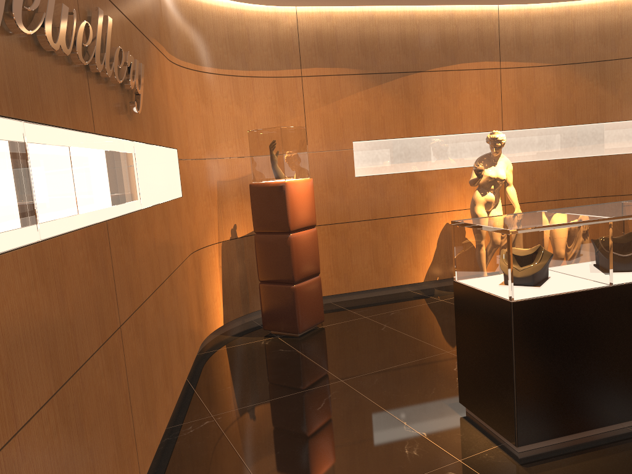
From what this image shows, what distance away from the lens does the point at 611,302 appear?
2.97 meters

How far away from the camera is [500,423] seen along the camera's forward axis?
305 centimetres

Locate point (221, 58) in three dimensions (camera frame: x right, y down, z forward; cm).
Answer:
(-95, -180, 551)

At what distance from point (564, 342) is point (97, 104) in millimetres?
2663

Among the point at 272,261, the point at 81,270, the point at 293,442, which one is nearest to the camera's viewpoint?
the point at 81,270

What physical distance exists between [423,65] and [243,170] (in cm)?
248

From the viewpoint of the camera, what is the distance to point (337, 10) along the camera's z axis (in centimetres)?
606

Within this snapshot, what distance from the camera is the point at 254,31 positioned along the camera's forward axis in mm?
5767

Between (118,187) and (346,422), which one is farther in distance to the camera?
(346,422)

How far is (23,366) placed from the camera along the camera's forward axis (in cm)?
165

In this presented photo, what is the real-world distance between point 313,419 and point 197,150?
280cm

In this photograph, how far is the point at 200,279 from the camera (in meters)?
5.09

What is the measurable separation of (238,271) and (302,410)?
2323 mm

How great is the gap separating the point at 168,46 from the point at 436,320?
355 centimetres

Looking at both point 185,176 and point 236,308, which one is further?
point 236,308

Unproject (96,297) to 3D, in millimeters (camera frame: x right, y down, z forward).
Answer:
(-938, 257, 2341)

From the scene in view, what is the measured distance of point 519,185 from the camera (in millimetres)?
6873

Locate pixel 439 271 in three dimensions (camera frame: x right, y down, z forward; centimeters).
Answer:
(152, 42, 672)

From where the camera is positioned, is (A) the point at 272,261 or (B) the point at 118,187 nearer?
(B) the point at 118,187

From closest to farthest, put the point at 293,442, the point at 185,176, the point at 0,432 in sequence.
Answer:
the point at 0,432
the point at 293,442
the point at 185,176

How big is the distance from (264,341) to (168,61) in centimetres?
266

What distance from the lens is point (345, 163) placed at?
6266 millimetres

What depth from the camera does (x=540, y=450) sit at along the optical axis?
2.96 m
